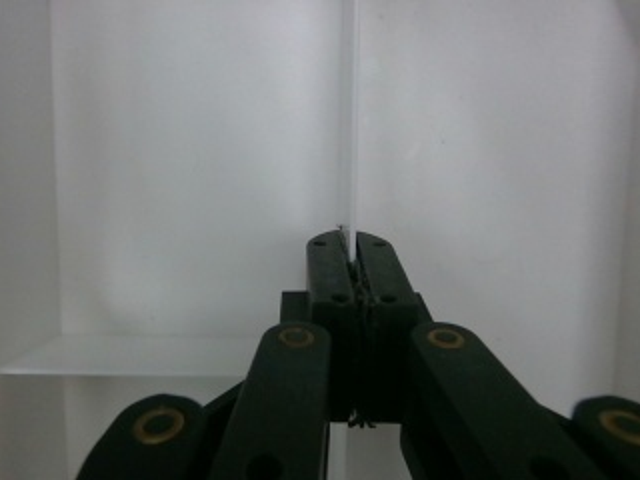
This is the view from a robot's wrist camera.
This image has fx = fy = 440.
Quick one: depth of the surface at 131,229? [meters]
The depth is 0.140 m.
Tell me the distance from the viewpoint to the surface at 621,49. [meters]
Roughly 0.148 m.
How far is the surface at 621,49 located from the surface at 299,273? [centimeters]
Around 13.2 cm.
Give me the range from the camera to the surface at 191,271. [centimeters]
14.4 cm or so.
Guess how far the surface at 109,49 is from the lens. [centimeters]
Its depth is about 13.2 cm.
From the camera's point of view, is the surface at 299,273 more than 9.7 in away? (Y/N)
N
